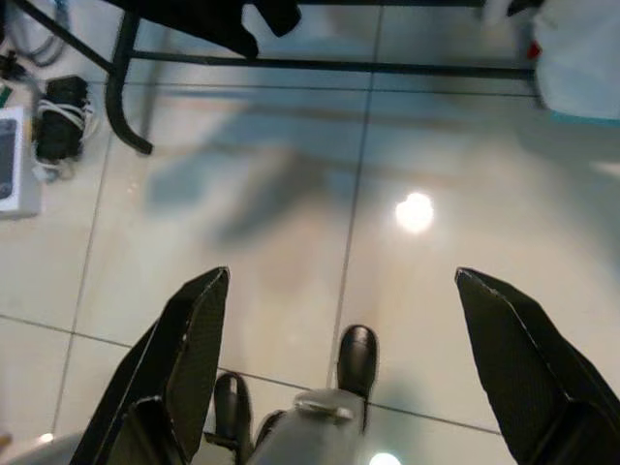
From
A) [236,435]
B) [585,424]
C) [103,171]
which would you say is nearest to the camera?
[585,424]

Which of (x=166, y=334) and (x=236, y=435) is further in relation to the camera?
(x=236, y=435)

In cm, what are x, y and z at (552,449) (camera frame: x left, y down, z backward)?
(-4.6, 4.2, -7.2)

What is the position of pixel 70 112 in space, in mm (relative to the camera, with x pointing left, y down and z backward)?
(575, -276, -954)

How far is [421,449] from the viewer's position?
0.65 m

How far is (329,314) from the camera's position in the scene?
2.382 feet

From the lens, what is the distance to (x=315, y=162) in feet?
2.72

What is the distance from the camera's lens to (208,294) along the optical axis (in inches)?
3.63

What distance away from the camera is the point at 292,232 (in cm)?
80.1

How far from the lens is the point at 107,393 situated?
0.07 meters

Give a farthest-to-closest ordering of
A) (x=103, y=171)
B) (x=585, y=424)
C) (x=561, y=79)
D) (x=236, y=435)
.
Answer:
(x=103, y=171)
(x=236, y=435)
(x=561, y=79)
(x=585, y=424)

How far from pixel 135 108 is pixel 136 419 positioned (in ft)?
3.29

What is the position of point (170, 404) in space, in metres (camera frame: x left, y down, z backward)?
(0.024, 0.031, -0.068)

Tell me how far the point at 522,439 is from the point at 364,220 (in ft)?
2.27

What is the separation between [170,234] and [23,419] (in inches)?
20.24

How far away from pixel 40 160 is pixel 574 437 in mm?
1105

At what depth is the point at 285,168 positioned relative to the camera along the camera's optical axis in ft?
2.76

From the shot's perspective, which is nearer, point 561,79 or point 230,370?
point 561,79

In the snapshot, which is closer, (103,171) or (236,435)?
(236,435)

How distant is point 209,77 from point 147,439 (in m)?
0.95

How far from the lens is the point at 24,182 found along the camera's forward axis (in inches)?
37.12

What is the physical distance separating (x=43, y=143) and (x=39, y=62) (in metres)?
0.26

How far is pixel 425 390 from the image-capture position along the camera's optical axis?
66.7cm
